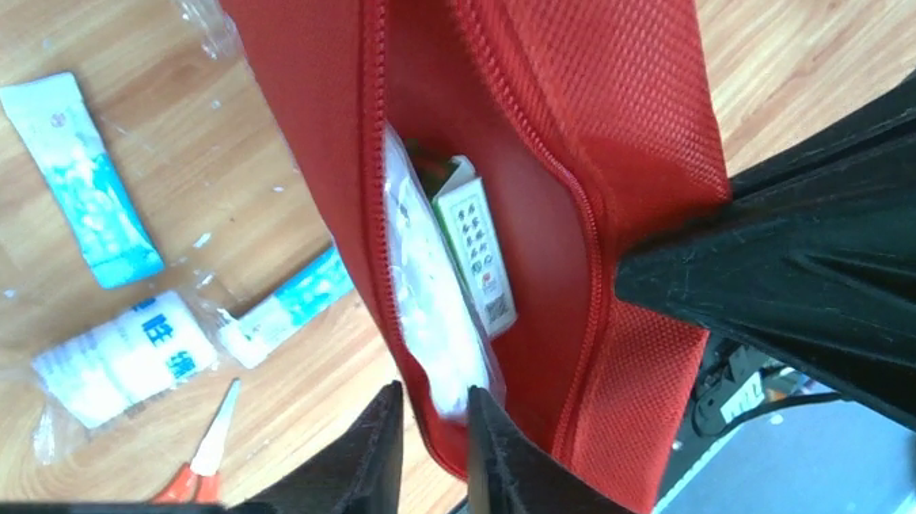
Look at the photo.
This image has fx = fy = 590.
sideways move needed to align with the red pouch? right 2 cm
